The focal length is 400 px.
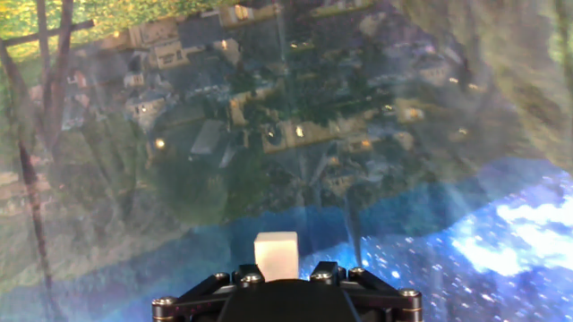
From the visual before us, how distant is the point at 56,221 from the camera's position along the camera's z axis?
12.47 inches

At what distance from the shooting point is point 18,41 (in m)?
0.31

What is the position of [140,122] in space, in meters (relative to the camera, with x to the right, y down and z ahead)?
(-0.115, -0.034, 0.310)

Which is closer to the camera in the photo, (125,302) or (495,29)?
(495,29)

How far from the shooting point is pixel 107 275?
1.043 feet

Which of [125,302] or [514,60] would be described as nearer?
[514,60]

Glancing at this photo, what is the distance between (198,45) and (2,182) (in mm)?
188

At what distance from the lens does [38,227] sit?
31.7 centimetres

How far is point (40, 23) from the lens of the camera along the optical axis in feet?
1.01

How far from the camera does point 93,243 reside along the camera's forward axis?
0.32 m

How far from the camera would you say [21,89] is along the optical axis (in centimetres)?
31.1

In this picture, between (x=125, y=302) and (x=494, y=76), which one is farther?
(x=125, y=302)

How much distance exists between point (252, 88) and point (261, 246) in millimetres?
118

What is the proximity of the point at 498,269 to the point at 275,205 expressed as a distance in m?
0.18

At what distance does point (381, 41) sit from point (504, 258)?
187 mm

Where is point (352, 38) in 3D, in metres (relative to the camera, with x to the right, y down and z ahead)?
(0.046, -0.096, 0.300)

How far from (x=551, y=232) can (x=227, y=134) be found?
255 millimetres

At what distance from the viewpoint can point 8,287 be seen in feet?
1.05

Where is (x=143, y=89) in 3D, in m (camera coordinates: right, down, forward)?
(-0.111, -0.059, 0.308)

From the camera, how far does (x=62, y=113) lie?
311 mm

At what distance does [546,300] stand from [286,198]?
0.21 m
